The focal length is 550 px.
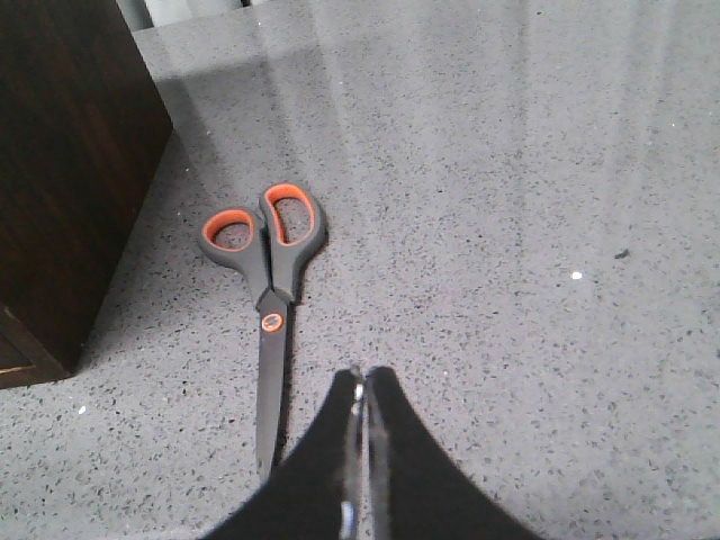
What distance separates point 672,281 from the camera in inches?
10.46

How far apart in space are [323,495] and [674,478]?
0.607ft

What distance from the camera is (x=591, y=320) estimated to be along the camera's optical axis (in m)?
0.258

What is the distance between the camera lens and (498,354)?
253mm

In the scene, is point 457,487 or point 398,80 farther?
point 398,80

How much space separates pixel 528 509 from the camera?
0.668 feet

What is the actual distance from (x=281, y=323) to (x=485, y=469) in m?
0.120

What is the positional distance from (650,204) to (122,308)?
0.997 ft

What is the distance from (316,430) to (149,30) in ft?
2.300

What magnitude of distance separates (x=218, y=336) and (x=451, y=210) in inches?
6.03

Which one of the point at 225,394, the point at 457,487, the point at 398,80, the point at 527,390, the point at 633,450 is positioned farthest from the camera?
the point at 398,80

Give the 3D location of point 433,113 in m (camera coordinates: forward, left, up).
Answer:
(0.418, -0.053, 0.110)

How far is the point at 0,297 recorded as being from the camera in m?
0.247

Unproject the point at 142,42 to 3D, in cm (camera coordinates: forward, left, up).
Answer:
(64.5, 25.7, 25.1)

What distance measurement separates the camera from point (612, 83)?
0.402 meters

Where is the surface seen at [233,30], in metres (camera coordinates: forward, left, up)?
(0.621, 0.146, 0.255)

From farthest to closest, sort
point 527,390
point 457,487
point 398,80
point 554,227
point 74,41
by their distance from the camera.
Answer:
point 398,80 → point 74,41 → point 554,227 → point 527,390 → point 457,487

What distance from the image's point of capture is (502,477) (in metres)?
0.213

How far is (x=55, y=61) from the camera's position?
311mm

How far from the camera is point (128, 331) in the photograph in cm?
30.6

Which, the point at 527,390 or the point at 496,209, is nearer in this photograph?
the point at 527,390

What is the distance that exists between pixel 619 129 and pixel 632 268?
0.126m

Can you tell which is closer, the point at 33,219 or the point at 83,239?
the point at 33,219
